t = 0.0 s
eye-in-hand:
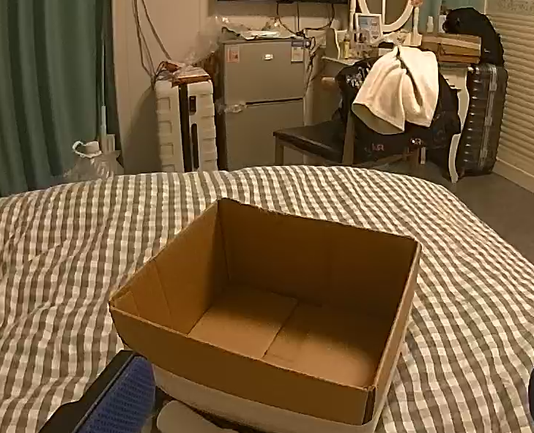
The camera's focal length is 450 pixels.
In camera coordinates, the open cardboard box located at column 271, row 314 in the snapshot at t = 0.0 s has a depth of 46.6 cm.
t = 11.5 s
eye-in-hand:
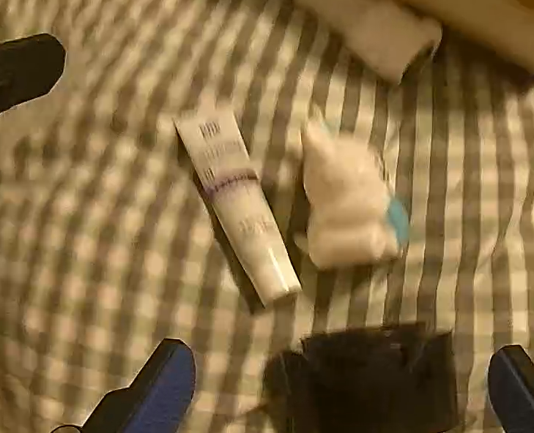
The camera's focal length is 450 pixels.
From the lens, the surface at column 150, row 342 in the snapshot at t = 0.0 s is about 32.6 cm away.
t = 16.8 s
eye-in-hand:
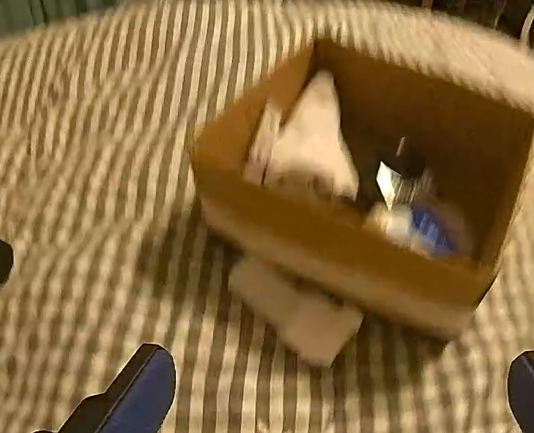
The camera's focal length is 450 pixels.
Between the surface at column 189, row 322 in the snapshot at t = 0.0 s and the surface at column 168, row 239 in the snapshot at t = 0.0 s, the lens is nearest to the surface at column 189, row 322 in the snapshot at t = 0.0 s.
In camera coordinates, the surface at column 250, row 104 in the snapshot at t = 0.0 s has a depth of 208.9 cm.
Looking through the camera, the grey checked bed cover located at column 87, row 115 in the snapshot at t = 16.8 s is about 46.4 cm away.
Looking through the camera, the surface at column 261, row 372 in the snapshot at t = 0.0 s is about 28.7 cm away.
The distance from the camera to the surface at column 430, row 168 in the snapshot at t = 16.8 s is 40.7 cm.
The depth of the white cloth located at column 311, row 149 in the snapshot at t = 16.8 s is 36.4 cm.
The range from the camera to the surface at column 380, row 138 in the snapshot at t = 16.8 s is 42.1 cm.
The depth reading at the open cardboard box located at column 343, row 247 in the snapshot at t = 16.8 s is 27.1 cm.
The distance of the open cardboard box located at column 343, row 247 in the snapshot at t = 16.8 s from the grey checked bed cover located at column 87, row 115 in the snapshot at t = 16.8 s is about 33.9 cm.
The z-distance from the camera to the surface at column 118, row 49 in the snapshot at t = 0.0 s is 216.7 cm.
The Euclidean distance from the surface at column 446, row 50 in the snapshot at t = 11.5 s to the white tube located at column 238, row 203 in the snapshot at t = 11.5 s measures 16.7 cm.
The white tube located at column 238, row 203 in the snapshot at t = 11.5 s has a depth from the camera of 21.2 cm.
